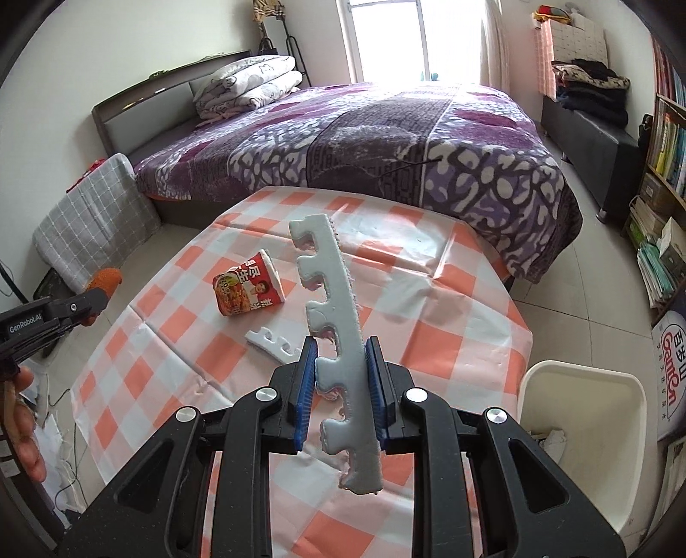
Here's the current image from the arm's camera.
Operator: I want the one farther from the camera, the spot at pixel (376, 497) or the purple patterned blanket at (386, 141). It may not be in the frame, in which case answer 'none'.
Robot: the purple patterned blanket at (386, 141)
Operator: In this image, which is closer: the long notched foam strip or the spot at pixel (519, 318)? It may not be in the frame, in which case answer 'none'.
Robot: the long notched foam strip
